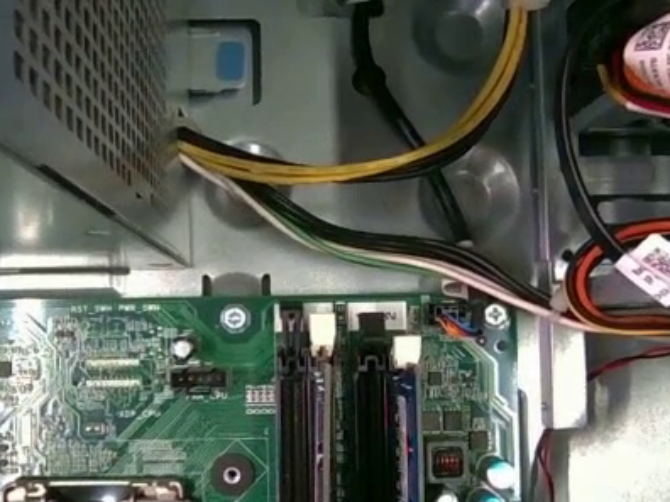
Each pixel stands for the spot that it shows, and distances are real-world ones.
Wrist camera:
The distance from the spot at pixel 516,396 to the spot at pixel 24,120 is 6.1 inches.
The camera sees the spot at pixel 149,496 at a depth of 6.9 inches.
From the viewpoint of this photo, the spot at pixel 516,396 is 7.4 inches away.
The spot at pixel 202,257 and the spot at pixel 149,496 sit about 2.7 inches from each other.
The distance between the lens and the spot at pixel 24,120 is 2.7 inches.
Depth comparison of the spot at pixel 640,469 and the spot at pixel 85,43: the farther is the spot at pixel 640,469.
